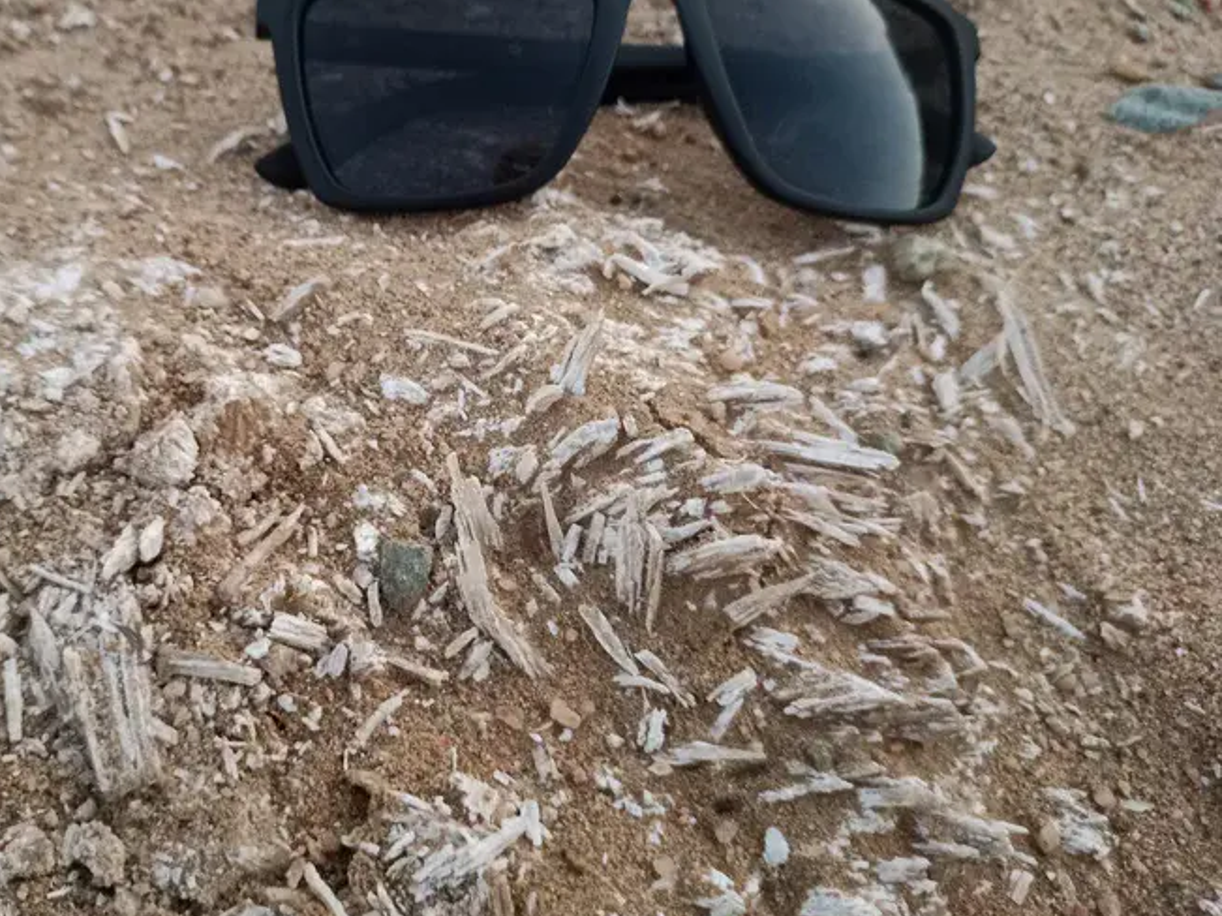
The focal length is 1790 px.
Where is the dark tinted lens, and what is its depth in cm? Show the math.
Pixel: (443, 74)
Edge pixels: (312, 122), (594, 14)
Apparent size = sqrt((594 - 312)^2 + (122 - 14)^2) = 302 px
Real size: about 6.0 cm
Depth = focal length * real size / apparent size = 1790 * 6.0 / 302 = 35.6 cm
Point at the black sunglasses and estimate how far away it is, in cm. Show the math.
Pixel: (556, 53)
Edge pixels: (274, 59), (973, 87)
Apparent size = sqrt((973 - 274)^2 + (87 - 59)^2) = 700 px
Real size: about 14.0 cm
Depth = focal length * real size / apparent size = 1790 * 14.0 / 700 = 35.8 cm
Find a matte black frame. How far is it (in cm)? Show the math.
Pixel: (607, 42)
Edge pixels: (258, 30), (973, 76)
Apparent size = sqrt((973 - 258)^2 + (76 - 30)^2) = 716 px
Real size: about 14.3 cm
Depth = focal length * real size / apparent size = 1790 * 14.3 / 716 = 35.8 cm
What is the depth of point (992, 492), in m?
0.301
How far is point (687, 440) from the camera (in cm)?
28.8
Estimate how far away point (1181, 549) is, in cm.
29.5
